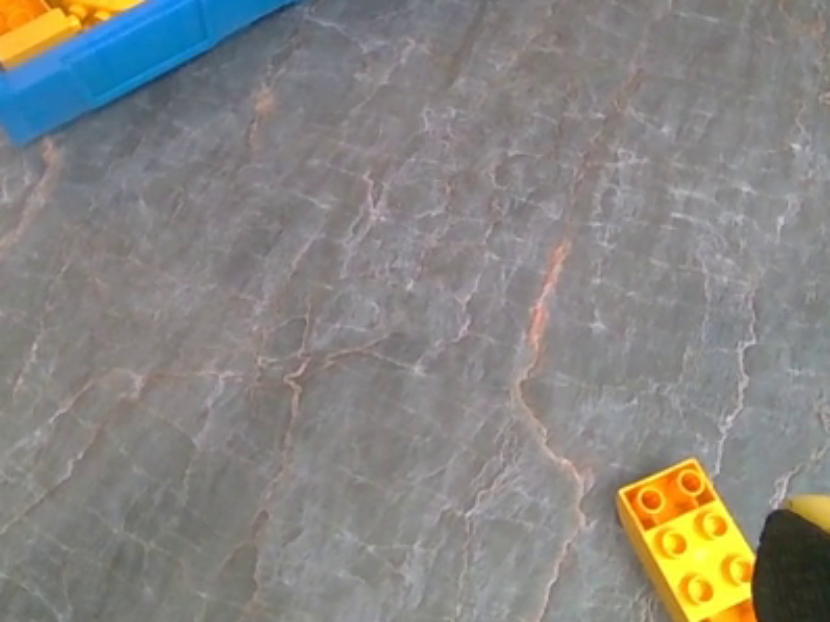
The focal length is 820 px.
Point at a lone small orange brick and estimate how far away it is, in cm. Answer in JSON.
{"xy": [699, 564], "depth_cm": 28.0}
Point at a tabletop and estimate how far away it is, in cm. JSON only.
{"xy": [526, 142], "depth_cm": 39.8}
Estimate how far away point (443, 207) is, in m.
0.384
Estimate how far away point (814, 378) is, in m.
0.328
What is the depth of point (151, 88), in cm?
43.7
